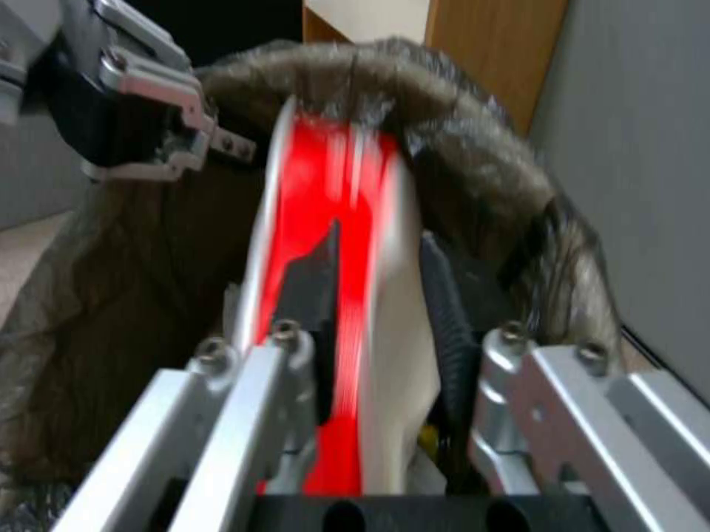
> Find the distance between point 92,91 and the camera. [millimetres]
154
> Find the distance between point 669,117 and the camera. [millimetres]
537
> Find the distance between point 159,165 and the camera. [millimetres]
189
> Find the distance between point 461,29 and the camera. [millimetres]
489
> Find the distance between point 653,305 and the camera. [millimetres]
619
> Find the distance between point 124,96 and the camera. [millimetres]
160
